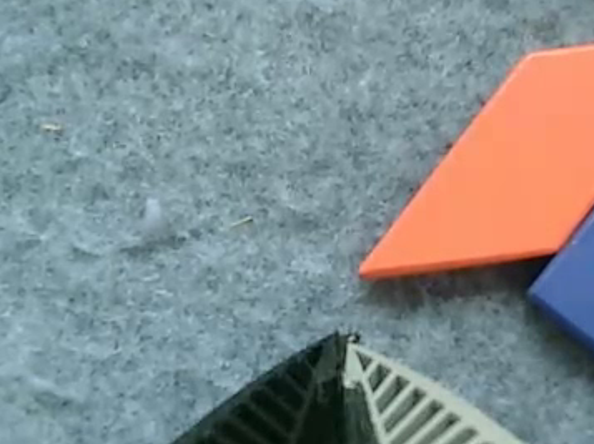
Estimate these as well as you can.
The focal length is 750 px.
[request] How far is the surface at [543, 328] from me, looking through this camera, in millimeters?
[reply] Approximately 128 millimeters
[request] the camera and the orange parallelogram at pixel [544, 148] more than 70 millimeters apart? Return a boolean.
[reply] True
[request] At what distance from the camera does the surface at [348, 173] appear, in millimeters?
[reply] Approximately 139 millimeters
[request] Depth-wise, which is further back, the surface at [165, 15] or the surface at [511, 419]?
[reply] The surface at [165, 15]
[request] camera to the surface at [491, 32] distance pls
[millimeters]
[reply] Approximately 137 millimeters
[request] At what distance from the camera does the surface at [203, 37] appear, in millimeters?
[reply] Approximately 150 millimeters
